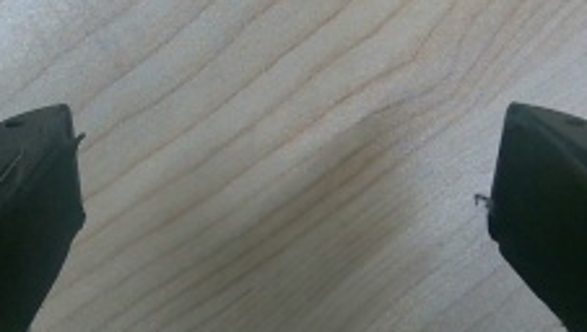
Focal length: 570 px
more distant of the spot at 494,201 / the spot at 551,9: the spot at 551,9
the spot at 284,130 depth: 13.0 cm
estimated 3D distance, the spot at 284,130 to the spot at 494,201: 4.8 cm
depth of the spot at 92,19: 12.5 cm
